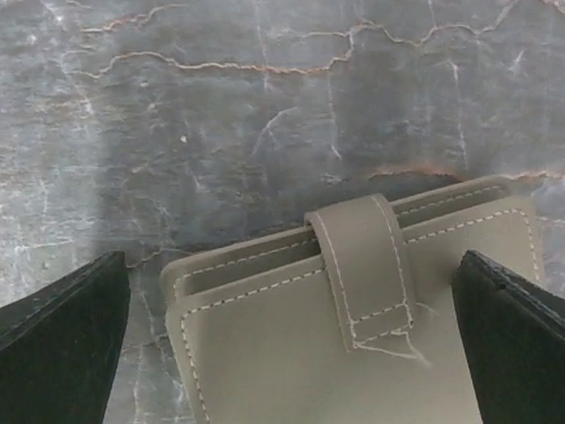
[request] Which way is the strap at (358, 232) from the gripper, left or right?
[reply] The answer is right.
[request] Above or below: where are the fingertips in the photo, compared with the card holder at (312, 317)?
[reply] The fingertips appear above the card holder at (312, 317) in the photo.
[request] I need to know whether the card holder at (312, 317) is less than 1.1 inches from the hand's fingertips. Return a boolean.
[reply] true
